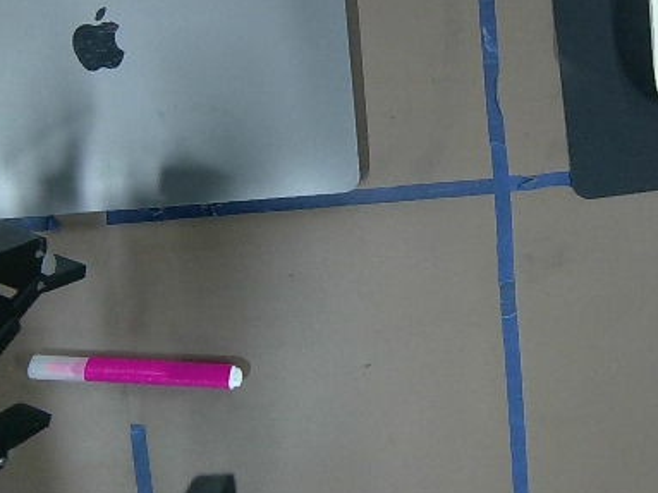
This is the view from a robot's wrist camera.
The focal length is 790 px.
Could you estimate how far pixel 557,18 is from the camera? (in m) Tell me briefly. The estimated depth of pixel 557,18 from the camera is 0.469m.
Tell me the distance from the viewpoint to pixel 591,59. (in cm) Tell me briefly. From the lens, pixel 591,59 is about 47.1cm away.
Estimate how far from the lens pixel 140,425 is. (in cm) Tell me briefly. From the viewpoint of this photo, pixel 140,425 is 54.7cm away.
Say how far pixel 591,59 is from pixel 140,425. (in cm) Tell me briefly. Between pixel 591,59 and pixel 140,425, the distance is 37.5cm.
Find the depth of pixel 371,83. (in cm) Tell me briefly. The z-distance from the camera to pixel 371,83 is 49.0cm.
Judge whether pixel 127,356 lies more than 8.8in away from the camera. Yep.
